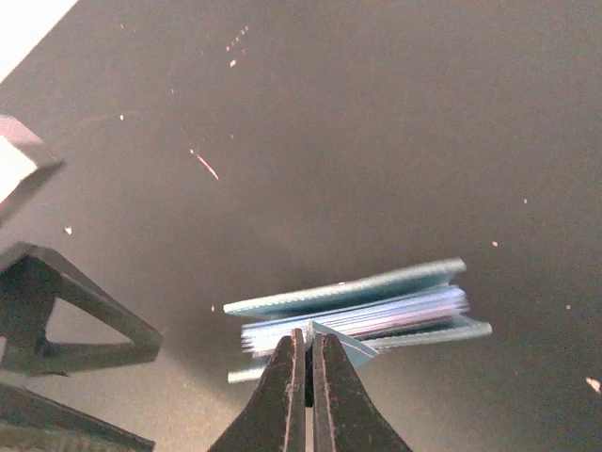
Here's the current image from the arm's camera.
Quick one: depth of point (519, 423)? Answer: 6.9 in or so.
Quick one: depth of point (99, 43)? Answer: 15.5 in or so.
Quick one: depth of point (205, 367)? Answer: 9.0 in or so.
